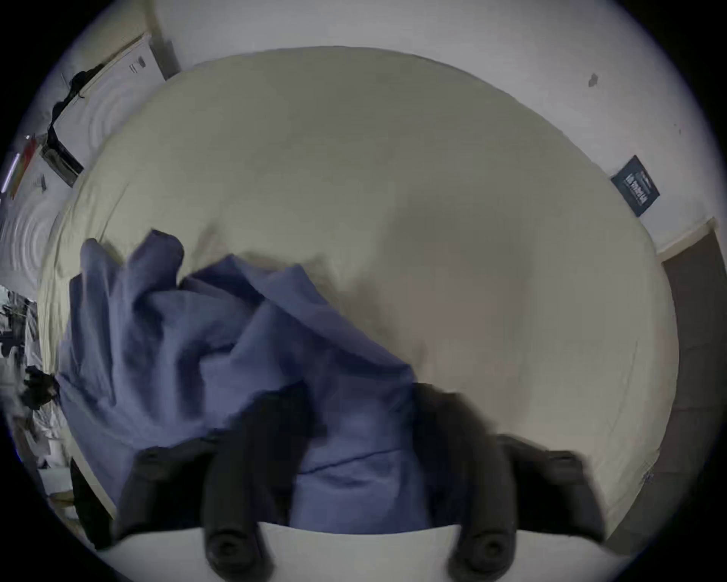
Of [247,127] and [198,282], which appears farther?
[247,127]

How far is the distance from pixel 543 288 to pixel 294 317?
0.166 meters

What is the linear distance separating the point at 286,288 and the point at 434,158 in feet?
0.498

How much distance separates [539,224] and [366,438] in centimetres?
19.8

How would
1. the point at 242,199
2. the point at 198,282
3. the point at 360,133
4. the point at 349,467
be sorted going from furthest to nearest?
the point at 360,133, the point at 242,199, the point at 198,282, the point at 349,467

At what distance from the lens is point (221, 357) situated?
9.5cm

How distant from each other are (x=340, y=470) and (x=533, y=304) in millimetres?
154

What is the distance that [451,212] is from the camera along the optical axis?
0.133m

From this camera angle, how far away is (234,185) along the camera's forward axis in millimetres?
138

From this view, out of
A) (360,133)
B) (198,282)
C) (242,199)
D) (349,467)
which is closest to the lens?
(349,467)

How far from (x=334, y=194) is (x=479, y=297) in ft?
0.374

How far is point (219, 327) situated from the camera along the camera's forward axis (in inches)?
3.90

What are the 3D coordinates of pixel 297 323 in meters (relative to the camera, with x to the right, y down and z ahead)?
(-0.033, 0.016, 0.102)

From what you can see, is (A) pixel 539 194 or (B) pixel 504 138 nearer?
(A) pixel 539 194

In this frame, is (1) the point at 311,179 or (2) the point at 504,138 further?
(2) the point at 504,138

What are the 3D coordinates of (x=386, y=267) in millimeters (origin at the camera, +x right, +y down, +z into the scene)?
(13, -14, 122)

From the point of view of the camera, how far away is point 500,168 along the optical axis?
0.152 metres

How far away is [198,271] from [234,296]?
1.46 inches

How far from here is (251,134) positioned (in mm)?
157

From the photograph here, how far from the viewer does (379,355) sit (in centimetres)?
9.9

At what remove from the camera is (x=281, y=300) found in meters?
0.101

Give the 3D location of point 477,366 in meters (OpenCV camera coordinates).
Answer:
(0.065, 0.043, 0.107)

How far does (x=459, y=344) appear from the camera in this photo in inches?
4.35
